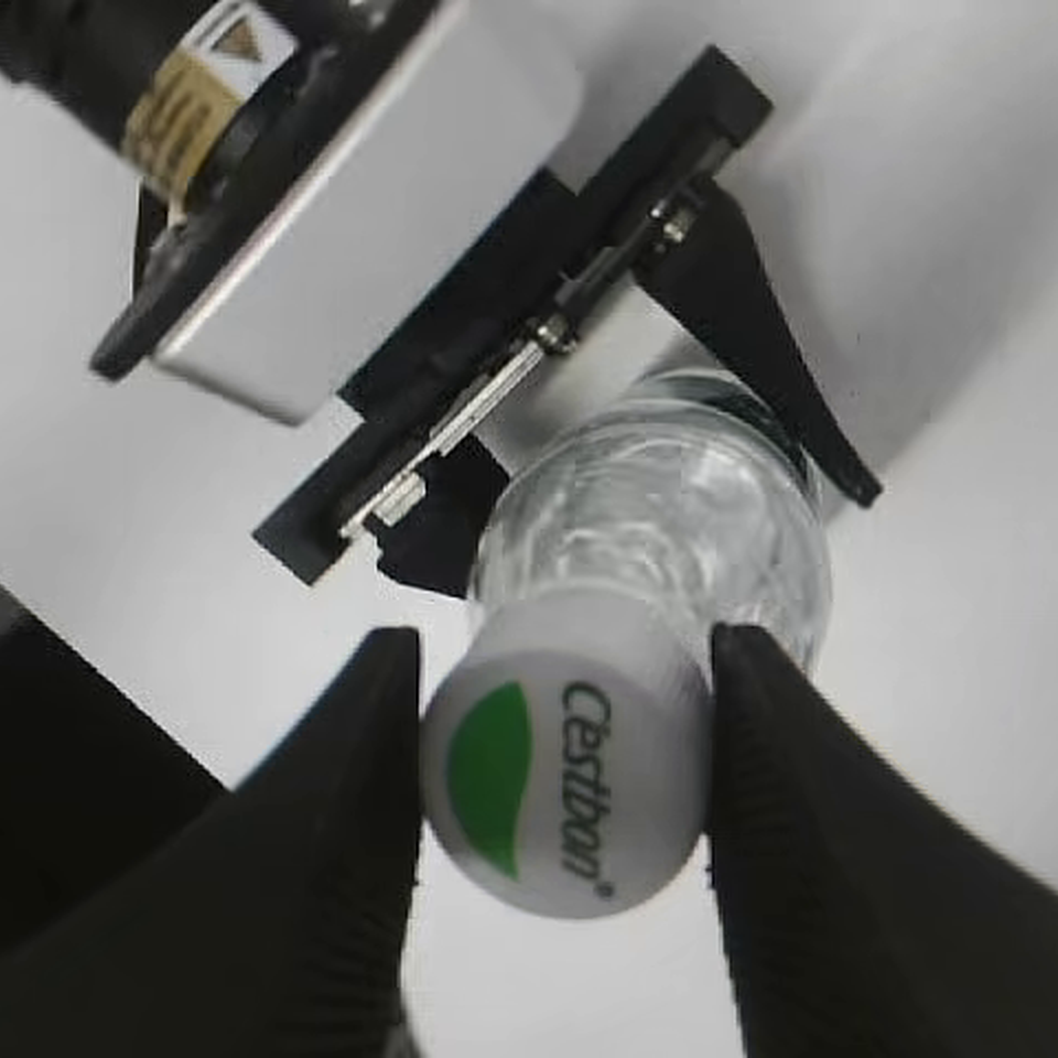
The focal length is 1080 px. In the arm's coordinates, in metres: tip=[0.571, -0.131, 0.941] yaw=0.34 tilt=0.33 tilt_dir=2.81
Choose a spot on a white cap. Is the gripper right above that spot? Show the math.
White cap: at (565, 792)
Spot straight below the gripper: (570, 715)
Gap right in the image: about 0.004 m
Gap up in the image: about 0.000 m
Image right, in the arm's axes = (cos(yaw), sin(yaw)) = (cos(0.34), sin(0.34)) = (0.943, 0.333)
Image up, in the arm's axes = (-sin(yaw), cos(yaw)) = (-0.333, 0.943)
Move = gap right * image right + gap up * image up = 0.004 * (0.943, 0.333) + 0.000 * (-0.333, 0.943) = (0.004, 0.001) m
Target = tip + move = (0.571, -0.131) + (0.004, 0.001) = (0.575, -0.130) m
Distance to move = sqrt(0.004^2 + 0.001^2) = 0.004 m
Lined up (within 0.02 m)? 0.004 < 0.02, so yes
